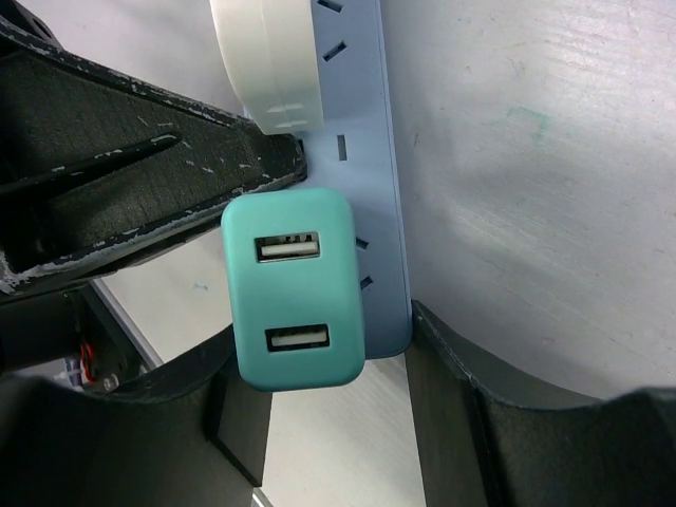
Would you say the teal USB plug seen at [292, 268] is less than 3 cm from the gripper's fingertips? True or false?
False.
